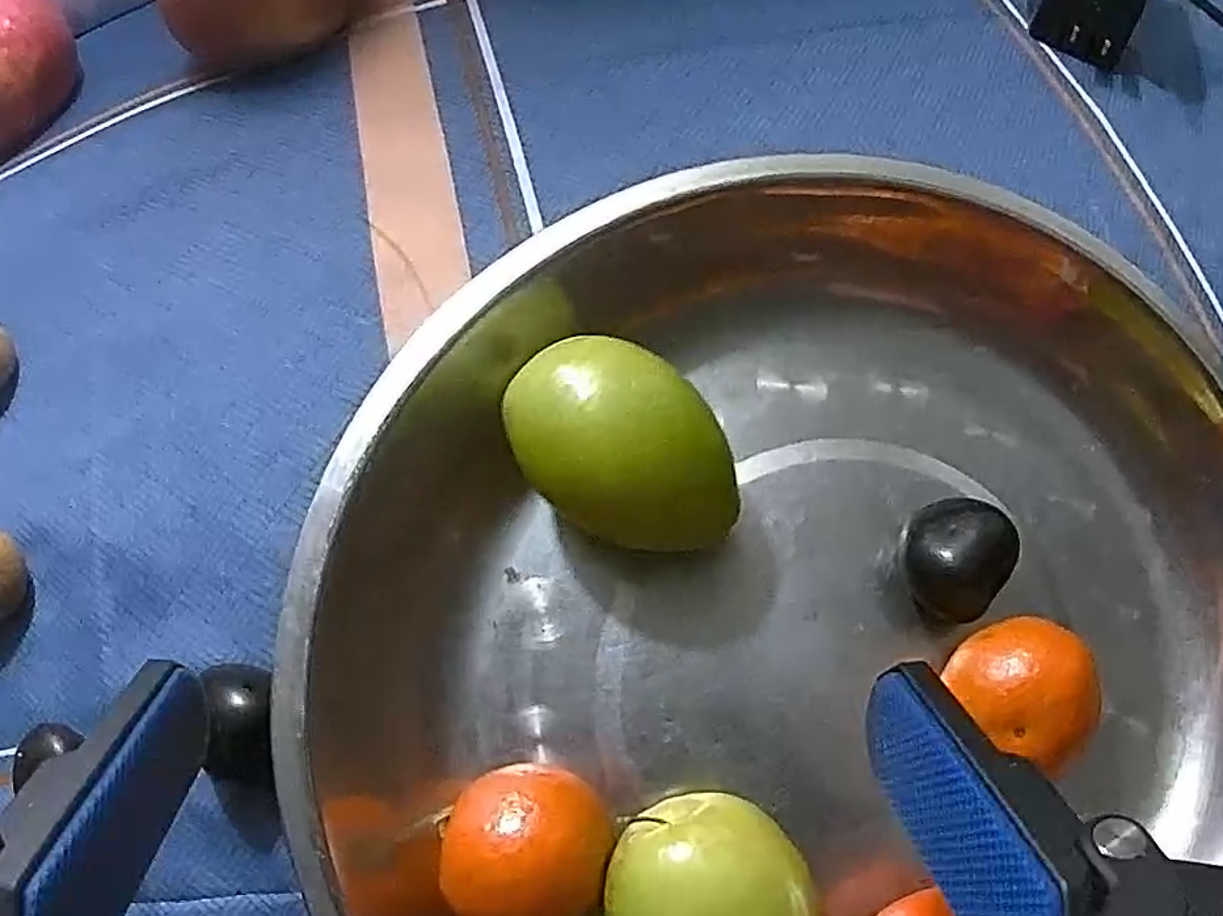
I'm trying to figure out which is smaller in real life, the green fruit @ [611, 435] or the dark fruit @ [961, 548]. Which is it?
=> The dark fruit.
On the image's horizontal axis, does the dark fruit @ [961, 548] fall left or right of the green fruit @ [611, 435]?
=> Right.
hey, in this photo is the dark fruit @ [961, 548] on the left or right side of the orange @ [523, 844]?
=> Right.
Tell me the move, in the camera's own directions (left/right, up/down, forward/back), that brings the orange @ [523, 844] to where the steel bowl @ [895, 336] is. [mm]
=> 94 mm to the right, 99 mm up, 57 mm forward.
Hey, in this wrist-cam shot, is the steel bowl @ [895, 336] down or up from the dark fruit @ [961, 548]?
=> Up.
On screen, must the orange @ [523, 844] move down or up to reach the green fruit @ [611, 435]?
=> Up.
